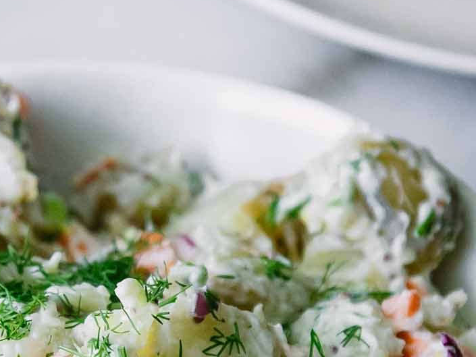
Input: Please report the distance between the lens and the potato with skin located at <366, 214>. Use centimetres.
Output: 56.1
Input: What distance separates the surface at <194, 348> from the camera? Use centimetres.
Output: 49.7
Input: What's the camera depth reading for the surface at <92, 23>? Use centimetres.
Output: 74.7
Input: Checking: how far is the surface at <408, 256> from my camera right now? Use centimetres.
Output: 56.0
